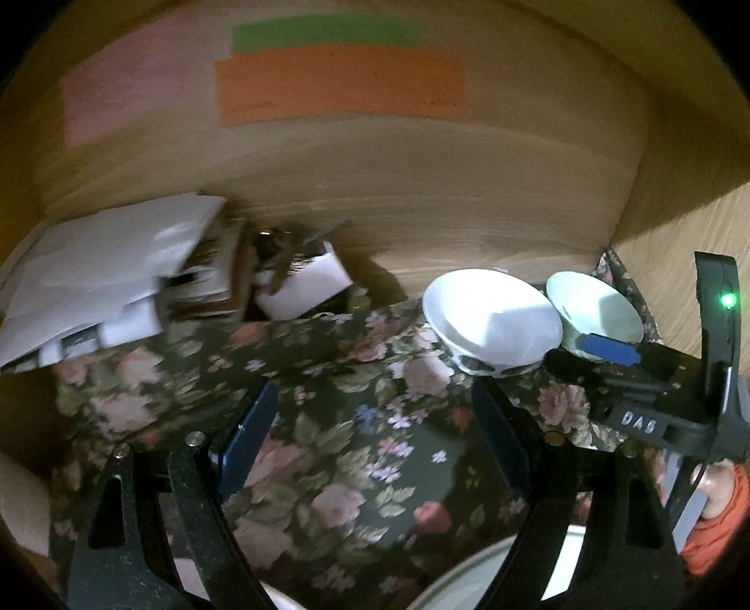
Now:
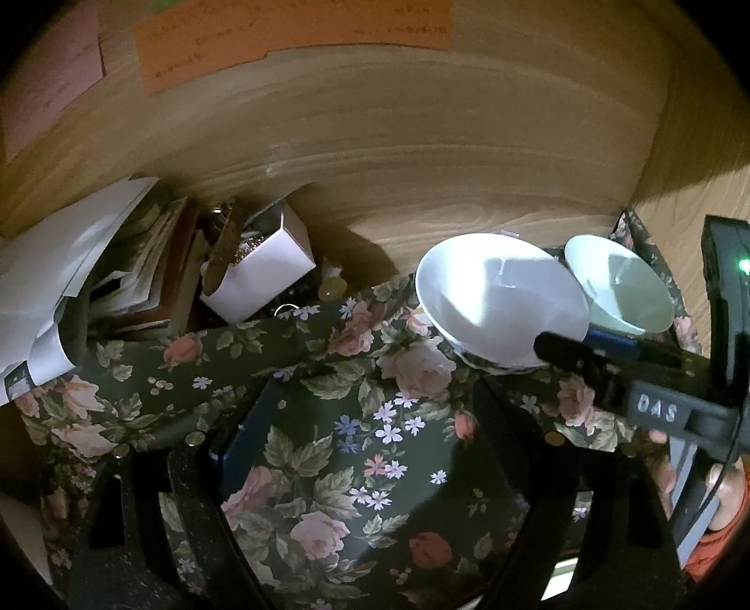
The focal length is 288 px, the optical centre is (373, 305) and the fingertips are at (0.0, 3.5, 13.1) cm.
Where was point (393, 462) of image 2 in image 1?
[402, 443]
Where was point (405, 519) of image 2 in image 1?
[412, 491]
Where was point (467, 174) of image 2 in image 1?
[470, 220]
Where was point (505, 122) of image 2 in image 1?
[502, 179]
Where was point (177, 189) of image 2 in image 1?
[234, 210]
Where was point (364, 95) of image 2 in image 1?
[394, 155]
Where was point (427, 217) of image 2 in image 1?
[434, 254]
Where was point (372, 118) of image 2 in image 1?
[399, 173]
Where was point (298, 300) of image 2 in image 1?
[332, 310]
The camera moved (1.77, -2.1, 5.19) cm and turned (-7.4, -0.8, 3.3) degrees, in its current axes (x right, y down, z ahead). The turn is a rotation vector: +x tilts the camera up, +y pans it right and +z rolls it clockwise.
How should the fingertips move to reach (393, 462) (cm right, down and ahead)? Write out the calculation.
Match in image 1: (402, 443)
Lens distortion: large, but it has little effect on this depth
Corrected for the turn = (402, 443) rotated by (7.4, 0.8, -3.3) degrees = (411, 398)
Parallax in y = 398 - 462 = -64 px
Pixels from centre = 398 - 305 = 93 px
Depth = (focal length * move down - pixels from centre * move ahead) / parallax = (288 * (-2.1) - 93 * 5.19) / (-64) = (-604.8 - 482.67) / (-64) = -1087.47 / (-64) = 17.0 cm
Right of the camera ≈ 1.3 cm
Down from the camera ≈ 10.4 cm
From the fingertips = (right, down, depth) - fingertips = (1.3, 10.4, 17.0) - (0.0, 3.5, 13.1) = (1.3, 6.9, 3.9) cm
Would the fingertips close on that exact spot? no
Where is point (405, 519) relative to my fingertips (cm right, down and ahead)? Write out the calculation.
Match in image 1: (412, 491)
Lens distortion: too large to triangulate
Estimated depth ≈ 13.7 cm
Right of the camera ≈ 1.9 cm
Down from the camera ≈ 12.8 cm
From the fingertips = (right, down, depth) - fingertips = (1.9, 12.8, 13.7) - (0.0, 3.5, 13.1) = (1.9, 9.3, 0.6) cm
Would the fingertips close on that exact spot? no
